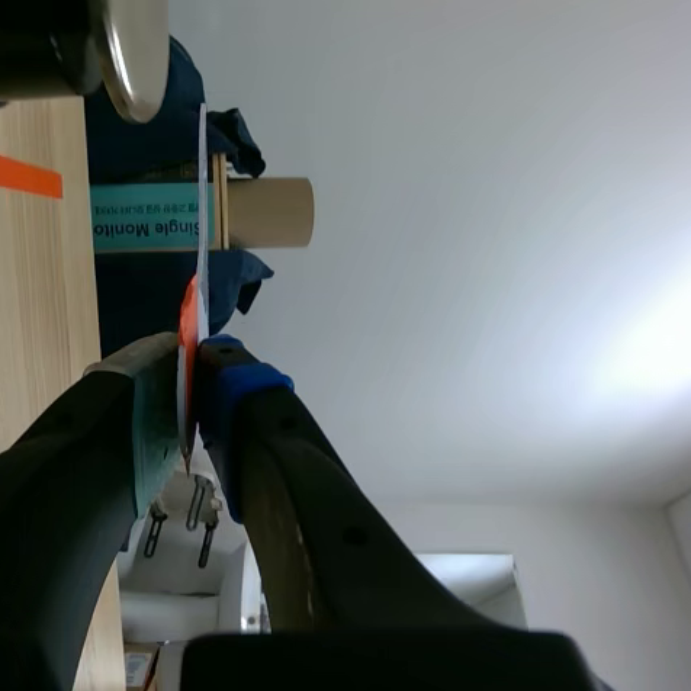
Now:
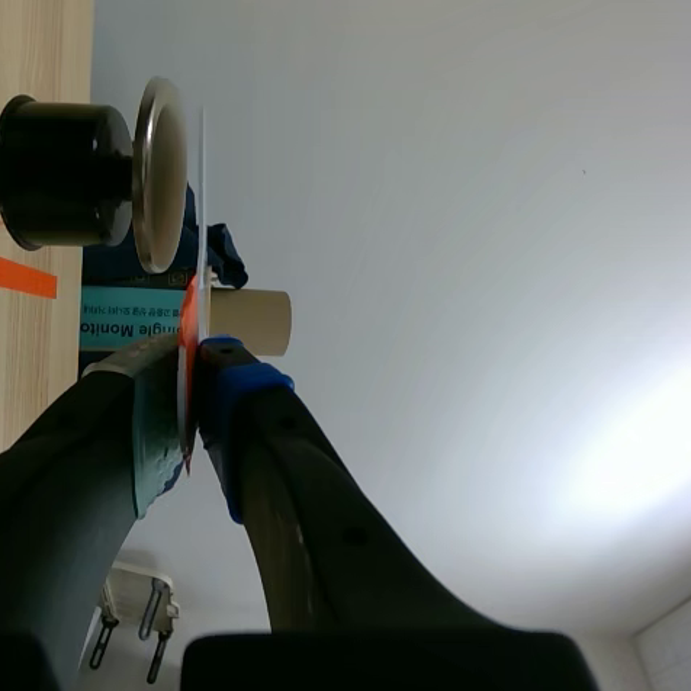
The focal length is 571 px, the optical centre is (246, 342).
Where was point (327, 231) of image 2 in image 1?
[349, 112]
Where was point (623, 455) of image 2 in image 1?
[666, 332]
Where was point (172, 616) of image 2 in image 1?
[216, 508]
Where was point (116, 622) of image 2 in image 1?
[165, 516]
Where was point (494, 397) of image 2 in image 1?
[530, 280]
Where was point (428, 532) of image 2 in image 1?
[462, 419]
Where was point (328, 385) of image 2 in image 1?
[357, 278]
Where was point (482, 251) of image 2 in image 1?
[519, 122]
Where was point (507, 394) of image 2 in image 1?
[544, 276]
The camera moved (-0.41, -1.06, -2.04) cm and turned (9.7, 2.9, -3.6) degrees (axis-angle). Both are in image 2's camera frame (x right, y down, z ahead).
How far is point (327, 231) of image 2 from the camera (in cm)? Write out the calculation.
Match in image 1: (349, 112)
Lens distortion: small
With the camera's turn undone = (349, 112) rotated by (-9.7, -2.9, 3.6) degrees = (325, 225)
Shift in y = 225 - 231 = -6 px, too small to triangulate
Depth by eye: about 110.8 cm
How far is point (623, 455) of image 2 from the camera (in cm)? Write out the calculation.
Match in image 1: (666, 332)
Lens distortion: too large to triangulate
Depth by eye: about 145.5 cm
